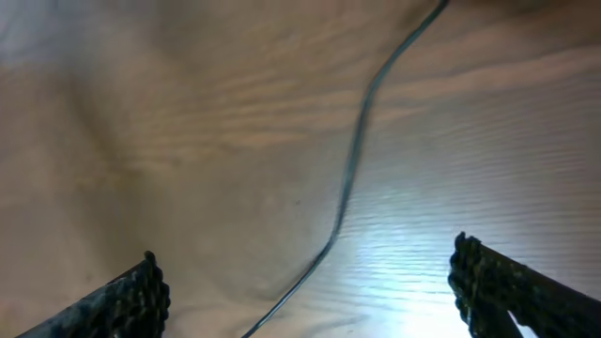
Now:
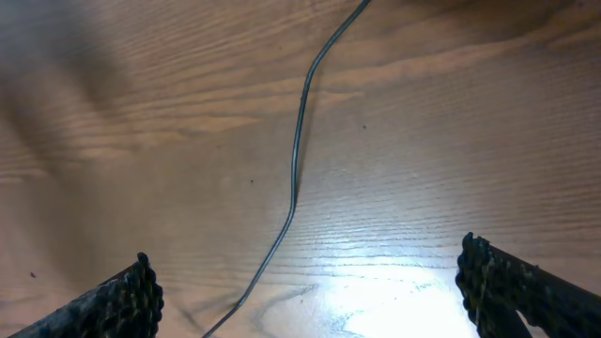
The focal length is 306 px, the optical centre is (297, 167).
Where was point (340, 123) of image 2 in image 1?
[399, 142]
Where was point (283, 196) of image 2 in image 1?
[331, 219]
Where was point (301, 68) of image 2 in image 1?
[354, 79]
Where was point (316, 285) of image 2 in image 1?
[367, 317]
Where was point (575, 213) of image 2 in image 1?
out of view
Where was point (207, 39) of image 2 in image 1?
[248, 48]
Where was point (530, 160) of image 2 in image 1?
out of view
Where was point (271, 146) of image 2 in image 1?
[319, 165]
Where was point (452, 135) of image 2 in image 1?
[540, 160]
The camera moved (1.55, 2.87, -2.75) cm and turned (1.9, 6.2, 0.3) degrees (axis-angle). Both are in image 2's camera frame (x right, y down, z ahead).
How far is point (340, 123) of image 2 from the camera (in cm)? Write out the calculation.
In image 1: (399, 142)
Lens distortion: small
Without the rotation = (399, 142) rotated by (-1.9, -6.2, -0.3) degrees = (363, 152)
Parallax in y = 152 - 123 = 29 px
Pixels from centre = 152 - 167 = -15 px
Depth = (focal length · move down - pixels from centre · move ahead) / parallax = (306 · 2.87 - (-15) · (-2.75)) / 29 = (878.22 - 41.25) / 29 = 836.97 / 29 = 28.9 cm
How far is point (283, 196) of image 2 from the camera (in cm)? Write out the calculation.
In image 1: (331, 219)
Lens distortion: small
Without the rotation = (331, 219) rotated by (-1.9, -6.2, -0.3) degrees = (298, 229)
Parallax in y = 229 - 196 = 33 px
Pixels from centre = 229 - 167 = 62 px
Depth = (focal length · move down - pixels from centre · move ahead) / parallax = (306 · 2.87 - 62 · (-2.75)) / 33 = (878.22 - (-170.5)) / 33 = 1048.72 / 33 = 31.8 cm
